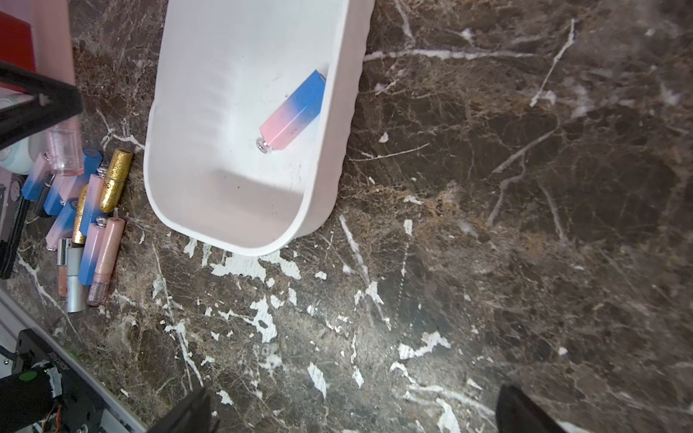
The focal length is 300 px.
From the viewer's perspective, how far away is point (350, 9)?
0.596ft

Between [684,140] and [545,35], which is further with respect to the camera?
[545,35]

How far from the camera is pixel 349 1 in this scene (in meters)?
0.177

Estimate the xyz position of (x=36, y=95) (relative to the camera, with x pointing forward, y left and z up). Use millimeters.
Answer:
(183, 189, 69)

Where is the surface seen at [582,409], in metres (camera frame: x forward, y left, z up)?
(0.185, -0.147, -0.111)

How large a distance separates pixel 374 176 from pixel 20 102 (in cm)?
23.3

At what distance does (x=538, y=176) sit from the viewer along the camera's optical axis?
7.64 inches

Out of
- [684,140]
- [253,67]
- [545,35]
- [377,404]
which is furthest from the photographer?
[253,67]

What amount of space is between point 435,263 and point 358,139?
0.111 m

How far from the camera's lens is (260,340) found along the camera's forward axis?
286 mm

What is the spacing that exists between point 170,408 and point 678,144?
47.9cm

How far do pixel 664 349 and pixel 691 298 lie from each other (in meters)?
0.031

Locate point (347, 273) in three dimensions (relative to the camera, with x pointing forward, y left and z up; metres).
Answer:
(0.250, -0.001, -0.044)

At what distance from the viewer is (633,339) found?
0.575 feet

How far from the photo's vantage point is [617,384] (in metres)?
0.178

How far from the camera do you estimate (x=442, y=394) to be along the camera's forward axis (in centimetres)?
22.0

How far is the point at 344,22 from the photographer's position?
177 millimetres

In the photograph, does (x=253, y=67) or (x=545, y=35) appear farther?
(x=253, y=67)

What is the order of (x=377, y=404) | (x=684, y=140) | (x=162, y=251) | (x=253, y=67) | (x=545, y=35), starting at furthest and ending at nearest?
1. (x=162, y=251)
2. (x=253, y=67)
3. (x=377, y=404)
4. (x=545, y=35)
5. (x=684, y=140)

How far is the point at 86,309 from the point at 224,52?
346mm

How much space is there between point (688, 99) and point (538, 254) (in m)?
0.114

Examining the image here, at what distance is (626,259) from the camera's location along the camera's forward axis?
0.578ft

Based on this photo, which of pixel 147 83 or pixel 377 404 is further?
pixel 147 83
